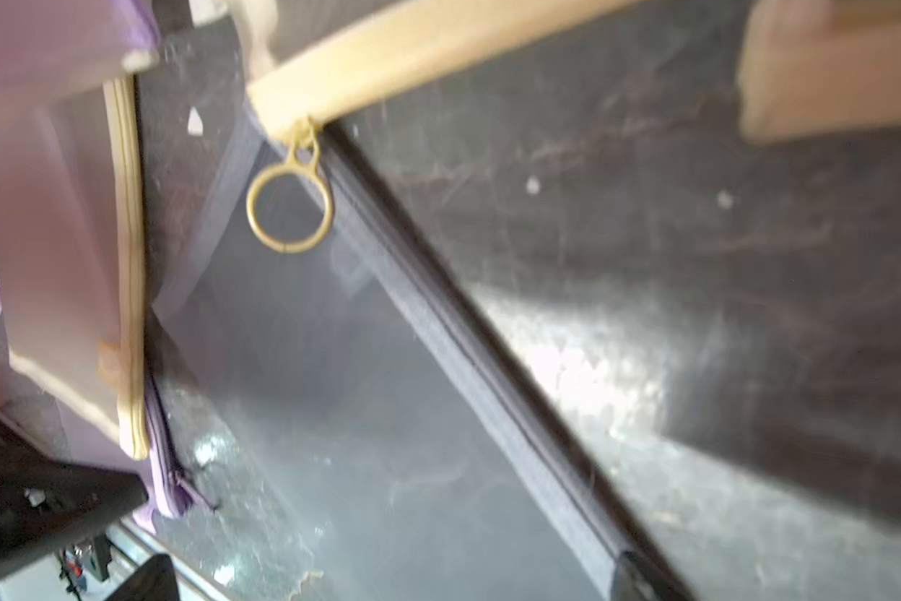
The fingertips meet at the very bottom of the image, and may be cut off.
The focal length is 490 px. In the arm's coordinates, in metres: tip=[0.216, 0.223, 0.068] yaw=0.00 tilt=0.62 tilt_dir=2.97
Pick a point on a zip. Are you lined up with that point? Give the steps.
Zip: at (491, 375)
Where the gripper would land if it went straight down: (507, 436)
Offset right in the picture ≈ -0.007 m
Offset up in the picture ≈ 0.016 m
Picture right, in the arm's axes = (cos(yaw), sin(yaw)) = (cos(0.00), sin(0.00)) = (1.000, 0.000)
Picture up, in the arm's axes = (-sin(yaw), cos(yaw)) = (0.000, 1.000)
Move = offset right × picture right + offset up × picture up = -0.007 × (1.000, 0.000) + 0.016 × (0.000, 1.000) = (-0.007, 0.016) m
Target = tip + move = (0.216, 0.223) + (-0.007, 0.016) = (0.209, 0.239) m
Length of the move = √((-0.007)² + 0.016²) = 0.017 m
Lined up (within 0.02 m)? 0.017 < 0.02, so yes
